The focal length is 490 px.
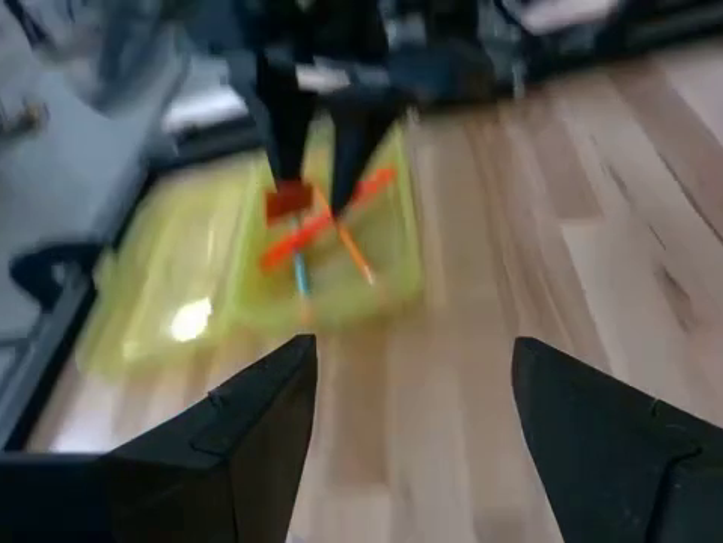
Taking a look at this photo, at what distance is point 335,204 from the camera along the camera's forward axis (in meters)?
0.28

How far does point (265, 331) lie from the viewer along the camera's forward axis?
0.37 m

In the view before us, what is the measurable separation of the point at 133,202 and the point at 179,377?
24.8 centimetres

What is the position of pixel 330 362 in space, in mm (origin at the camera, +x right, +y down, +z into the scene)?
(-21, 62, 335)

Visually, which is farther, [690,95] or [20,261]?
[20,261]

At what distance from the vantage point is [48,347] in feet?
1.37

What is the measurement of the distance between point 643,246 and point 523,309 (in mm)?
93

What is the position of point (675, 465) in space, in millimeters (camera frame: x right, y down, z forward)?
(38, 23, 56)

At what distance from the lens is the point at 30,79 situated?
4194 millimetres

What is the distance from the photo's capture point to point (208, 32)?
0.26 metres

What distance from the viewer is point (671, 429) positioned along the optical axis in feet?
0.21

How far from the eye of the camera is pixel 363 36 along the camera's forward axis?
0.26 m

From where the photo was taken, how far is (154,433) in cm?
6.4

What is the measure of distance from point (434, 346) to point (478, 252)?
8.4cm

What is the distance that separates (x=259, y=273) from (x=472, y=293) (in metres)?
0.17

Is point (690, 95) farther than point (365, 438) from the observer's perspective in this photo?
Yes

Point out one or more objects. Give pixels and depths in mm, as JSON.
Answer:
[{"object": "red-orange marker", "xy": [294, 242], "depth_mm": 397}]

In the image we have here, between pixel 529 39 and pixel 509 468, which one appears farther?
pixel 529 39
